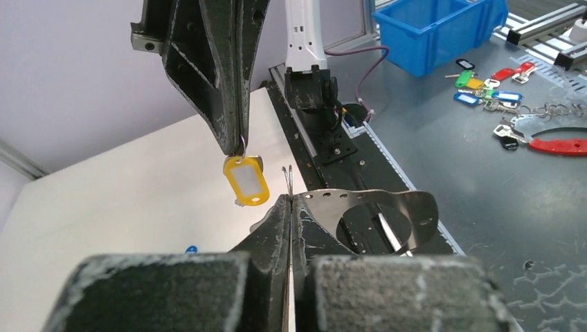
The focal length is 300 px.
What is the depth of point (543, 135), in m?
0.478
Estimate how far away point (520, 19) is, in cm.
69.1
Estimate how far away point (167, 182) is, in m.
0.656
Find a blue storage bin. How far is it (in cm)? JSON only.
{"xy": [430, 29], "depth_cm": 56.0}
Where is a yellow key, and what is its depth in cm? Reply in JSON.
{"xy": [243, 167], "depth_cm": 18.0}
